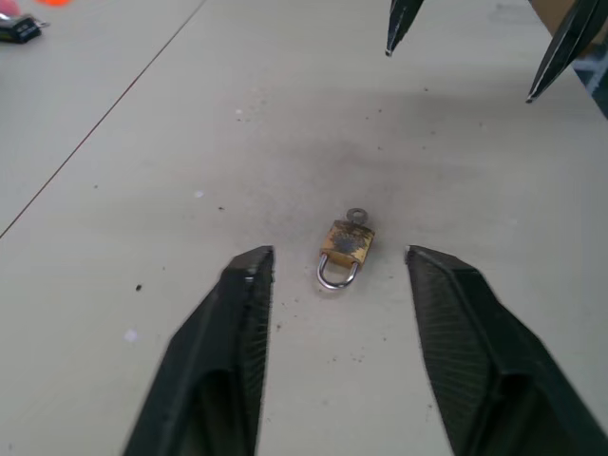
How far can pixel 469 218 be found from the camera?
0.22 meters

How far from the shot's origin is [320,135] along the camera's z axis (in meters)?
0.27

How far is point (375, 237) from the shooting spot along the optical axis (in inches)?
8.28

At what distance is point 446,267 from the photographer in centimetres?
7.9

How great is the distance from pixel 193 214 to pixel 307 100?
0.456ft

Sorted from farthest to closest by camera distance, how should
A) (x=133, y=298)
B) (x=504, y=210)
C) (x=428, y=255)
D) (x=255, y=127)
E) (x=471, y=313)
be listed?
(x=255, y=127), (x=504, y=210), (x=133, y=298), (x=428, y=255), (x=471, y=313)

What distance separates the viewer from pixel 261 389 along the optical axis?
7.3 centimetres

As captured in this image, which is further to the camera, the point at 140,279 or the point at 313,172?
the point at 313,172

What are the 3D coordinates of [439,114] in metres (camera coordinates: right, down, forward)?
(0.104, -0.089, 0.286)

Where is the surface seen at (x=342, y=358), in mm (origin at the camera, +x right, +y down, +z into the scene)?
(16, 55, 160)

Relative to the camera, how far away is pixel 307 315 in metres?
0.18

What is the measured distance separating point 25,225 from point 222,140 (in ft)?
0.43

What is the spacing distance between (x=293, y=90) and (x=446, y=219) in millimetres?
167

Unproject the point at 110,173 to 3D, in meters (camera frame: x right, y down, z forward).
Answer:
(-0.125, -0.037, 0.241)

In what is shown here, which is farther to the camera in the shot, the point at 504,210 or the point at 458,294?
the point at 504,210

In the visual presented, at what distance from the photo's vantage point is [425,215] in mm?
221

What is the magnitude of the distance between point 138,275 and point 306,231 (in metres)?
0.09

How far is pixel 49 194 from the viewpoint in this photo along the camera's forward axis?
0.23 metres

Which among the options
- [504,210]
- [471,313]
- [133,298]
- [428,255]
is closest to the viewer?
[471,313]

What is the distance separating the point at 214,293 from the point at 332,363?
10.0 cm

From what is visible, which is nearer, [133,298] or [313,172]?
[133,298]

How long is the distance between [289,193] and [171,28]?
0.27m

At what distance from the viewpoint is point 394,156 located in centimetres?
25.4
